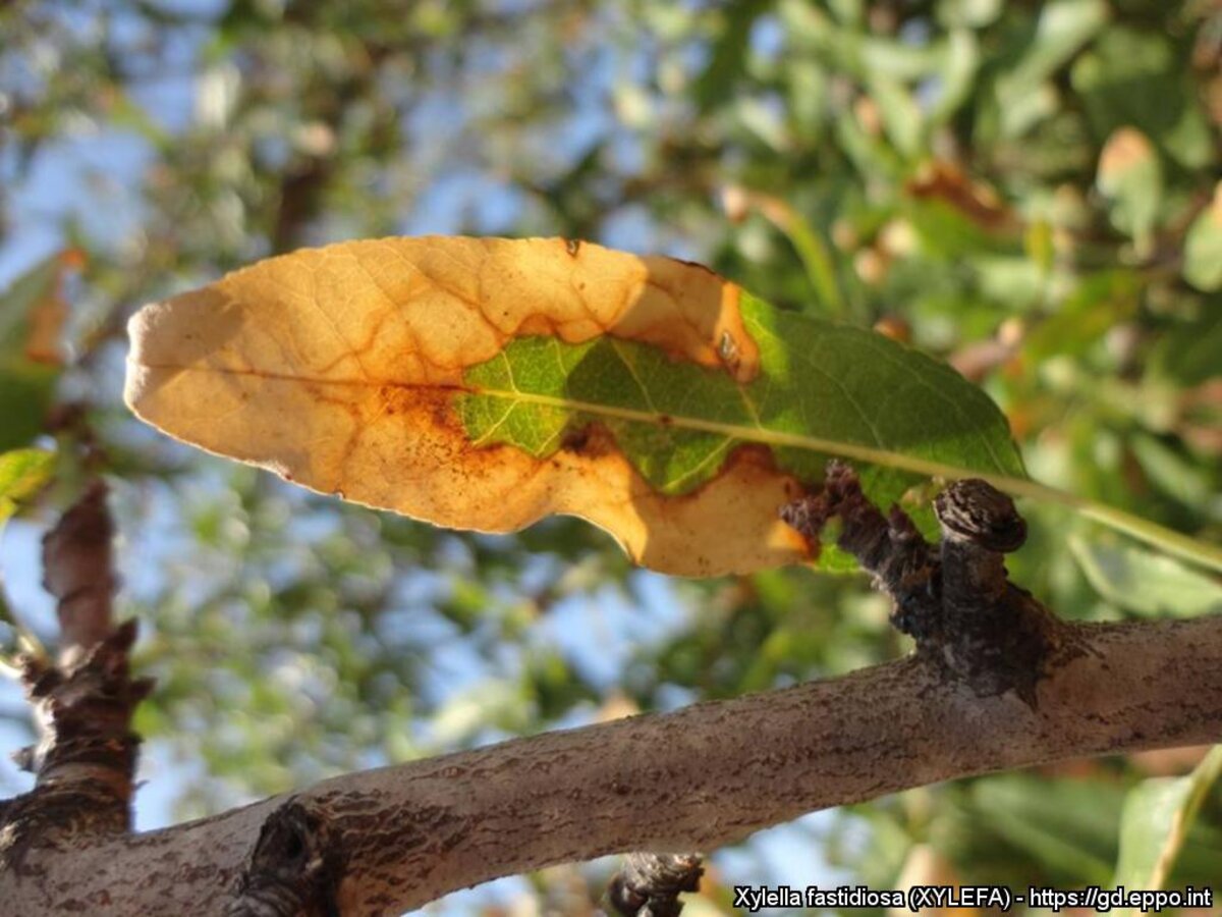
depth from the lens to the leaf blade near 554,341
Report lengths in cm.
Approximately 14.8 cm.
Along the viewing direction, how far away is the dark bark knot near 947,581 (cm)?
Its depth is about 13.3 cm.
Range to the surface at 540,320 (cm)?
14.6 cm, roughly.
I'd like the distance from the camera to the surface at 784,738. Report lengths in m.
Approximately 0.130 m.
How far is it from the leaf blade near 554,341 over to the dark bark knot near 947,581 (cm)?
Straight line: 3.4 cm.
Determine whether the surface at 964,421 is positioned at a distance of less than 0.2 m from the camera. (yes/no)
yes
